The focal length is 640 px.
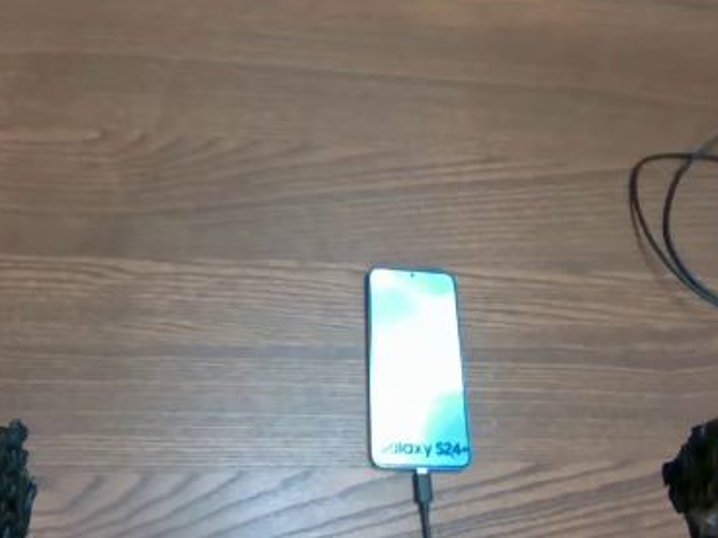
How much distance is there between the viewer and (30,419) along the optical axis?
0.43m

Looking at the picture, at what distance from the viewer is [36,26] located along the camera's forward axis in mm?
563

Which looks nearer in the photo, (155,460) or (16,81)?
(155,460)

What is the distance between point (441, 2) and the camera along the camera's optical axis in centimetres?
69.4

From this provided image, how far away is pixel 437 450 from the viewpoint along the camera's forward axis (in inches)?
18.78

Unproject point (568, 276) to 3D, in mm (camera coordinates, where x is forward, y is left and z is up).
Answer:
(576, -186, -6)

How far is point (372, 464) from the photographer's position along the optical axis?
468 millimetres

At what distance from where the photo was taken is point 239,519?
43.4 cm

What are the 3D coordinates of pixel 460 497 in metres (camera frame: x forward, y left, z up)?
(0.472, -0.073, -0.166)

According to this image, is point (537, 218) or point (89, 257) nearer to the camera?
point (89, 257)

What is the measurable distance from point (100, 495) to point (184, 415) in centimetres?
7.4

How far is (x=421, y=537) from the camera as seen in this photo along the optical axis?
45.5 cm

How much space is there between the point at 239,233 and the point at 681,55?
570 millimetres

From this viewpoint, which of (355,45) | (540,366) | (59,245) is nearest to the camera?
(59,245)

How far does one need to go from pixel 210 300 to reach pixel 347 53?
0.978 feet

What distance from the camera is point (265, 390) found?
473 millimetres

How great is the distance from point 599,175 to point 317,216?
293mm

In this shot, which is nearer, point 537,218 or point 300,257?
point 300,257

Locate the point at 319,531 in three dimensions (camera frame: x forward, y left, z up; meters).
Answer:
(0.442, 0.027, -0.179)

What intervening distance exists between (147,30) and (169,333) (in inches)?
12.04

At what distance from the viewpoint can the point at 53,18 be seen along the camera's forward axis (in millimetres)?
572

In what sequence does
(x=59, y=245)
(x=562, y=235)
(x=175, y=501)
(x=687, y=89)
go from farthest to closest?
(x=687, y=89), (x=562, y=235), (x=59, y=245), (x=175, y=501)

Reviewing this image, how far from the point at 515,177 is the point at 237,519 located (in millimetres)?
389
